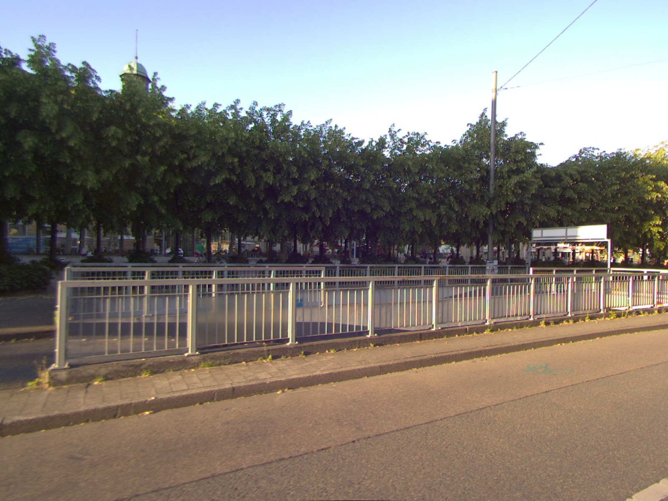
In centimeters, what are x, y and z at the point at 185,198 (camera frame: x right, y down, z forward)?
(-664, -224, 1885)

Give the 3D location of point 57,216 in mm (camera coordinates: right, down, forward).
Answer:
(-8793, -1032, 13568)

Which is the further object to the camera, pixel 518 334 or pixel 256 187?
pixel 256 187

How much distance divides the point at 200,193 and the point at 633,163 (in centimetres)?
2438

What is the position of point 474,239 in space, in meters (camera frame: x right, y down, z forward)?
(8.72, -0.66, 25.16)

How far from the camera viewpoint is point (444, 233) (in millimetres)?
21524

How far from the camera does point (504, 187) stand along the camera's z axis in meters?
20.5

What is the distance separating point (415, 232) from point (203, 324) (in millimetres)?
13184

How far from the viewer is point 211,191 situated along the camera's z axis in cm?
1650

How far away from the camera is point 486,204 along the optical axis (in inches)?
836

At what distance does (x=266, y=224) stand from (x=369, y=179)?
581 centimetres

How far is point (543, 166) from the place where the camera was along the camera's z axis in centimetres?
2190

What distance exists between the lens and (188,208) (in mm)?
18885

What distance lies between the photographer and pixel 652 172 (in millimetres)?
23947

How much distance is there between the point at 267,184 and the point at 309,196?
6.25 feet

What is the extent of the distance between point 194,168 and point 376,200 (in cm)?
811

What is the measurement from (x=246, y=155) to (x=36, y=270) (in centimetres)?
819

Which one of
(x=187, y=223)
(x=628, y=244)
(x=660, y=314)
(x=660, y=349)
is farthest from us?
(x=628, y=244)

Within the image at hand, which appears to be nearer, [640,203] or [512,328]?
[512,328]

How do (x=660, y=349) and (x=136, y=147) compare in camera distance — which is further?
(x=136, y=147)

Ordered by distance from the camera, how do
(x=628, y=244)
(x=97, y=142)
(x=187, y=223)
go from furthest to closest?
(x=628, y=244), (x=187, y=223), (x=97, y=142)

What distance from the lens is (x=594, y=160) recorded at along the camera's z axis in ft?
74.7

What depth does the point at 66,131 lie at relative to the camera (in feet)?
42.1
